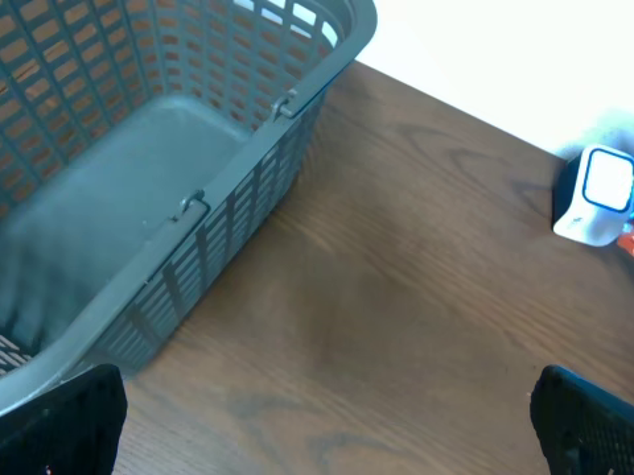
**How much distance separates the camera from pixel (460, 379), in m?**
0.511 m

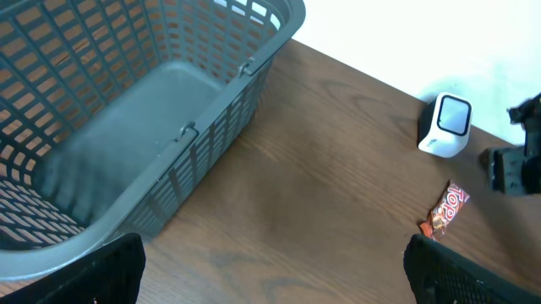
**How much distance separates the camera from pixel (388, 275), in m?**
0.497 m

